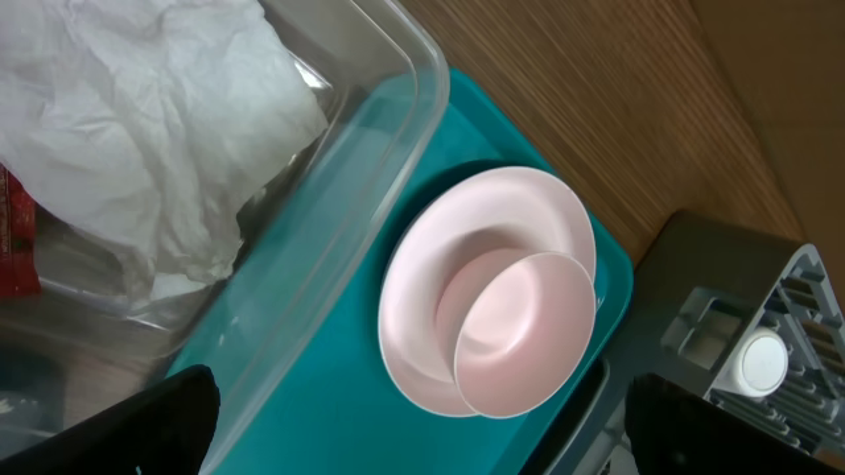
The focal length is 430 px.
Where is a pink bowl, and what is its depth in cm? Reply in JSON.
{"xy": [515, 321], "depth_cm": 34.0}
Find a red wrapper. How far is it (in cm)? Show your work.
Position in the image: (21, 238)
Endpoints: (20, 184), (20, 296)
Size in pixels = 296 - 184 = 112 px
Real size ~ 4.3 cm
Distance from the camera = focal length * real size / size in pixels = 430 * 4.3 / 112 = 16.5 cm
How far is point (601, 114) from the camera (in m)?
0.339
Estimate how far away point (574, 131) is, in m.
0.330
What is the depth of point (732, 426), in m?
0.067
